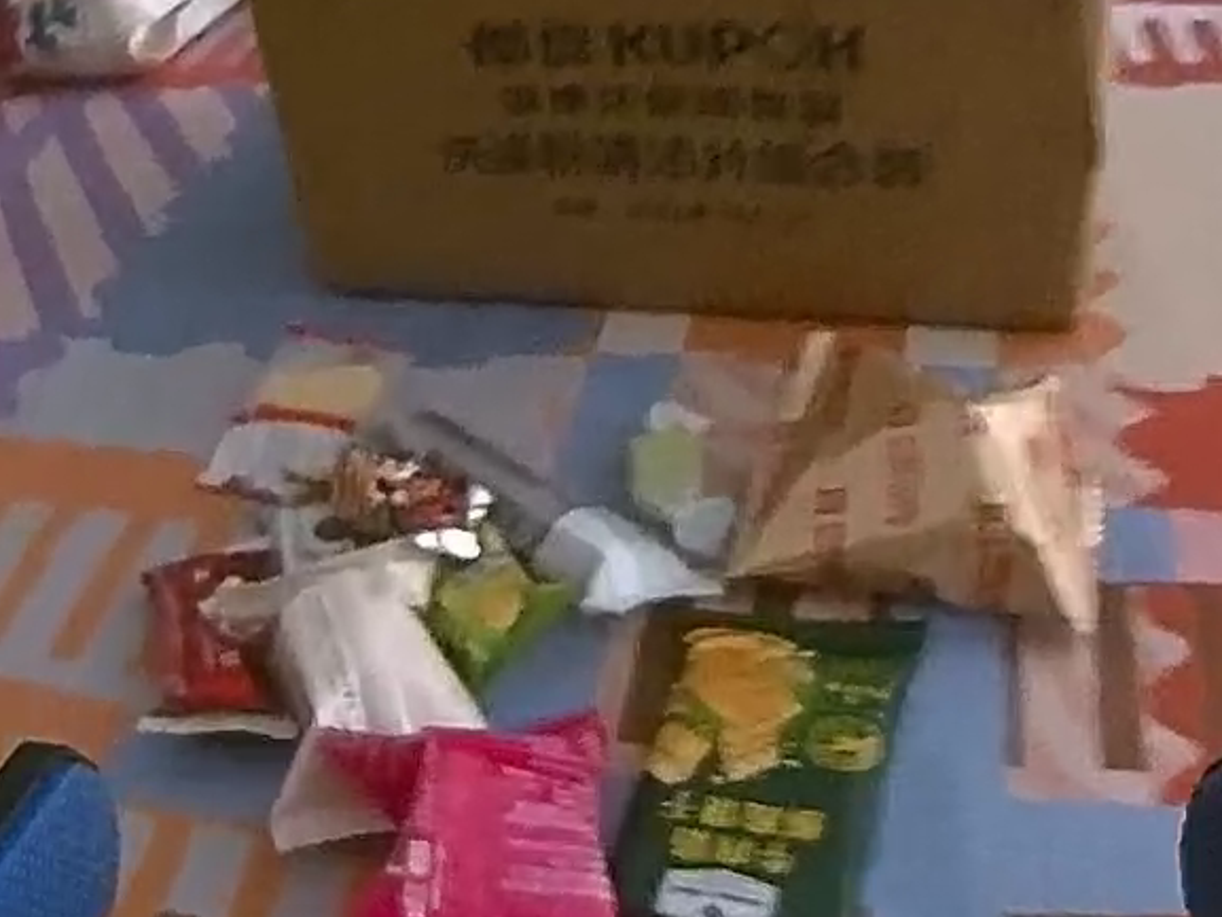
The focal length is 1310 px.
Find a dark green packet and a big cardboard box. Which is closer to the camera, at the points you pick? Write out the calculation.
Dark green packet: pixel (771, 793), depth: about 23.4 cm
Big cardboard box: pixel (687, 9), depth: about 31.3 cm
Depths: 23.4 < 31.3
Answer: dark green packet
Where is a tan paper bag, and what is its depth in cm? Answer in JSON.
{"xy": [920, 486], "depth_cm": 27.2}
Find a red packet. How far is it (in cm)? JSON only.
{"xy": [210, 634], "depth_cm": 26.9}
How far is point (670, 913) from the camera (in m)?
0.214
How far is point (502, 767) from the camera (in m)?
0.221
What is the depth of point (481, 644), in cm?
26.9
